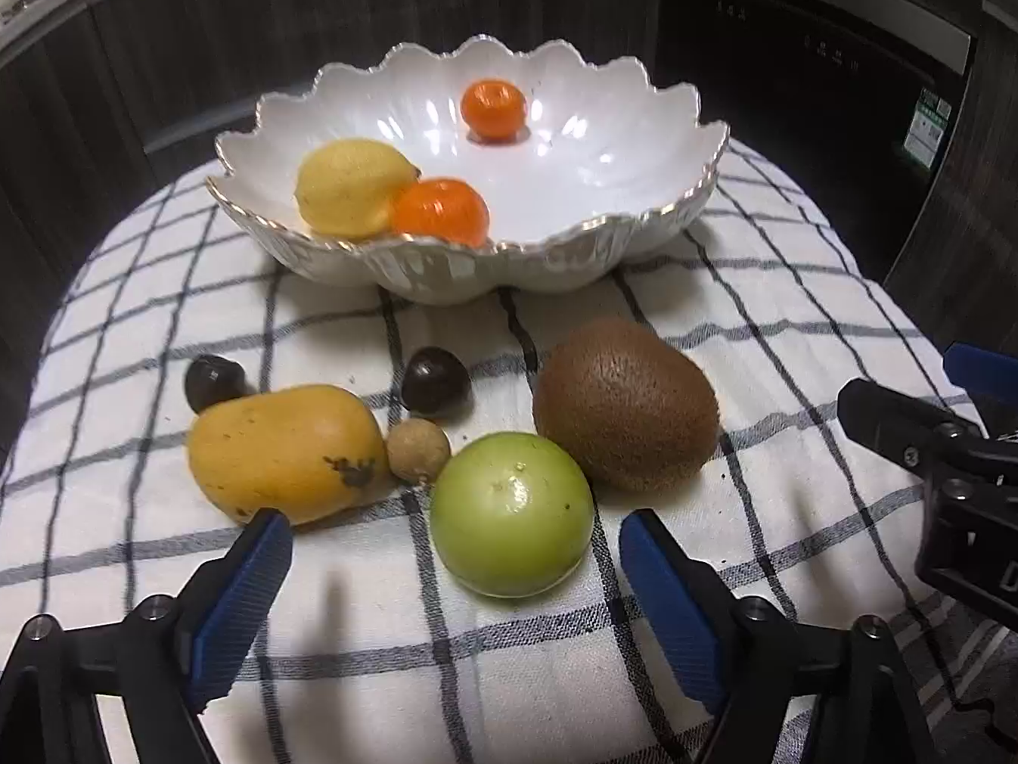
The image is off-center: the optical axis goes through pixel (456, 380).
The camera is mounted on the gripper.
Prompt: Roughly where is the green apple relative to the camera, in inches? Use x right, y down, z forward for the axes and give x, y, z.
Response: [0.6, 1.2, 4.5]

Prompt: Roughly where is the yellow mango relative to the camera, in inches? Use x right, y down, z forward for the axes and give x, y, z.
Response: [-1.8, 0.8, 5.4]

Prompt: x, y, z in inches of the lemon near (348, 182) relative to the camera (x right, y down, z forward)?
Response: [-2.0, -3.9, 8.0]

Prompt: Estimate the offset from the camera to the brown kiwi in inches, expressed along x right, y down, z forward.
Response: [2.0, 0.3, 5.0]

